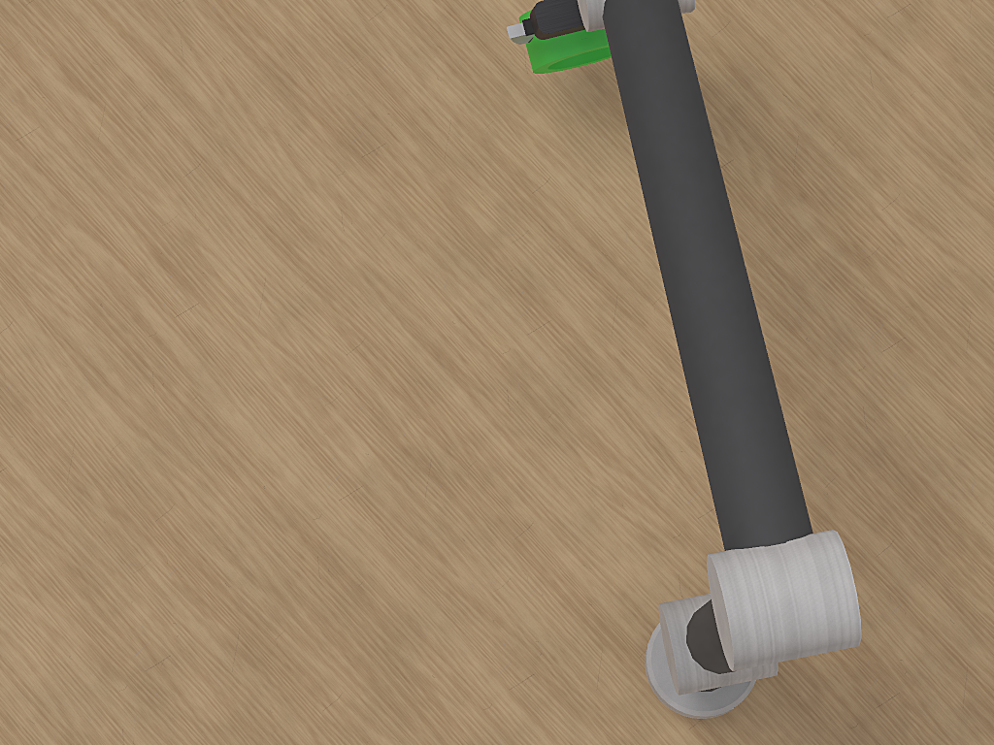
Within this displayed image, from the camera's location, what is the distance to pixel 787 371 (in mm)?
2246

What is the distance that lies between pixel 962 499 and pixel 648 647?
12.62 inches

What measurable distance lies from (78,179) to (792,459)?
3.050 feet

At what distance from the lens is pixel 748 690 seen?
7.055 feet

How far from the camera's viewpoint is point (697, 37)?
2317 millimetres

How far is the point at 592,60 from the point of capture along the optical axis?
7.077 feet

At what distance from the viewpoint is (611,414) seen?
7.344ft

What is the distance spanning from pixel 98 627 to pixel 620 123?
2.197 ft

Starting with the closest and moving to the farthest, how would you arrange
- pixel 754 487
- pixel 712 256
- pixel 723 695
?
pixel 754 487
pixel 712 256
pixel 723 695

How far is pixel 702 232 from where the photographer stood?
1.694 m

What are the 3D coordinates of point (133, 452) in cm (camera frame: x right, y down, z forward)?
(-33.1, 7.3, 223.3)

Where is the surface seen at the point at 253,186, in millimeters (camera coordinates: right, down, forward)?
(-227, -174, 2288)

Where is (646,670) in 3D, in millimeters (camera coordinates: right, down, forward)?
(133, 264, 2165)

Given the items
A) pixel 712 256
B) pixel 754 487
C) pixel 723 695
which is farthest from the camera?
pixel 723 695

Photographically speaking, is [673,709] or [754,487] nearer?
[754,487]

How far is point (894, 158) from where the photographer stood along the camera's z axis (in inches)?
90.16

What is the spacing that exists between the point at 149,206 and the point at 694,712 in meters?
0.686

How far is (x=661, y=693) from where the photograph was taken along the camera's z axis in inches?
84.64

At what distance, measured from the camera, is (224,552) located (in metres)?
2.213

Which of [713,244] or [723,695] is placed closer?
[713,244]

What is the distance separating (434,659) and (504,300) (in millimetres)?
337

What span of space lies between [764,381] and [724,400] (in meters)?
0.032
